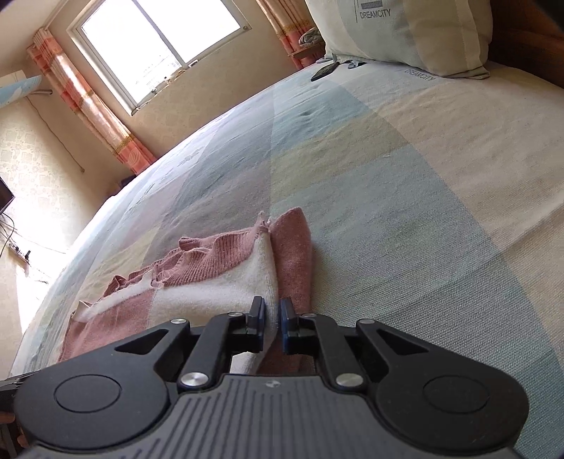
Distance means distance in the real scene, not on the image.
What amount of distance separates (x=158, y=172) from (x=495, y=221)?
1031 mm

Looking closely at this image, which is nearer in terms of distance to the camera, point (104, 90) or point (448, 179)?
point (448, 179)

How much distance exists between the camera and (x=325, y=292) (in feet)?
0.57

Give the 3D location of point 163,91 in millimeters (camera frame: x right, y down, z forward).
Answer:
(-1021, -1416, 2029)

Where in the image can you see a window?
[158,46]

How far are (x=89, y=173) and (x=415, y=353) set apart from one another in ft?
9.97

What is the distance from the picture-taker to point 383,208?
0.20 m

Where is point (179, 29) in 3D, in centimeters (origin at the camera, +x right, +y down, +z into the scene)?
(-84.4, -194.8, 169.7)

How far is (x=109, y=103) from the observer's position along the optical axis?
2022 millimetres

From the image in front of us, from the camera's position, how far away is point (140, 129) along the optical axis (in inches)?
88.74

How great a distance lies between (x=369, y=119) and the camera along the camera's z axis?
12.25 inches

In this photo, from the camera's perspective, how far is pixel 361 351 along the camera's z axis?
79 millimetres

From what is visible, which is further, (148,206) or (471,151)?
(148,206)

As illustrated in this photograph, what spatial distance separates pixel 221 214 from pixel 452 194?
26.8cm

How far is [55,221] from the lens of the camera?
1.73 metres

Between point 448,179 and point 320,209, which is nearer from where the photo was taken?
point 448,179

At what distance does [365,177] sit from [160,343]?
22.6cm

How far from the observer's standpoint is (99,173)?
7.662 ft
